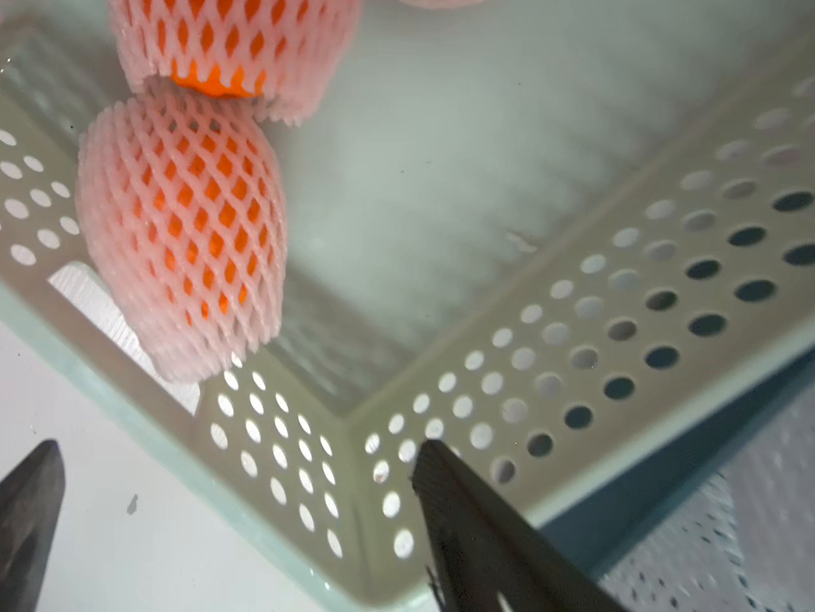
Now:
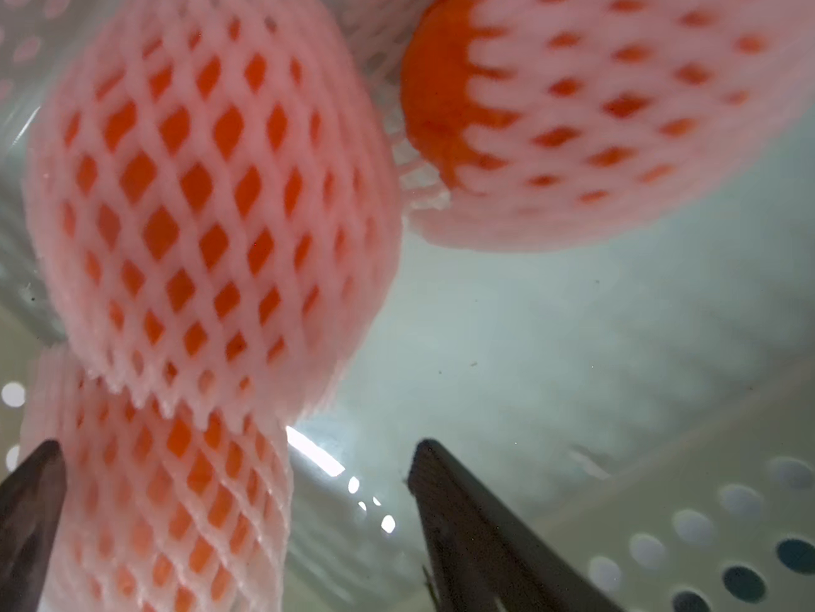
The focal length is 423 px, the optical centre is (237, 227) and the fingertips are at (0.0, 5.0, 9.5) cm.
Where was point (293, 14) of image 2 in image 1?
out of view
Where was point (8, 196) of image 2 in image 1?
[53, 36]
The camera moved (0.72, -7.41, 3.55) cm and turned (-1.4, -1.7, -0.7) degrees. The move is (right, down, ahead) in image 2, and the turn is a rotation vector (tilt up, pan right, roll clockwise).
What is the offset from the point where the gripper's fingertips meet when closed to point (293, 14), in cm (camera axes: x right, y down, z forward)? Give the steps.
In image 1: out of view, so can't triangulate
Estimated depth ~ 7.6 cm
Right of the camera ~ 1.0 cm
Down from the camera ~ -3.6 cm
Offset = (right, down, depth) - fingertips = (1.0, -3.6, 7.6) - (0.0, 5.0, 9.5) = (1.0, -8.6, -1.9) cm
Would closing now pinch that exact spot? no
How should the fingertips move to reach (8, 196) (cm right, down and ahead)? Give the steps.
In image 1: (53, 36)
Lens distortion: small
With the camera's turn undone = (53, 36) rotated by (1.4, 1.7, 0.7) degrees = (68, 24)
Parallax in y = 24 - 196 = -172 px
Pixels from centre = 24 - 227 = -203 px
Depth = (focal length * move down - pixels from centre * move ahead) / parallax = (423 * (-7.41) - (-203) * 3.55) / (-172) = (-3134.43 - (-720.65)) / (-172) = -2413.78 / (-172) = 14.0 cm
Right of the camera = (x - centre x) * depth / focal length = (8 - 237) * 14.0 / 423 = -7.6 cm
Down from the camera = (y - centre y) * depth / focal length = (196 - 227) * 14.0 / 423 = -1.0 cm
Offset = (right, down, depth) - fingertips = (-7.6, -1.0, 14.0) - (0.0, 5.0, 9.5) = (-7.6, -6.0, 4.5) cm
Would closing now pinch that exact spot? no
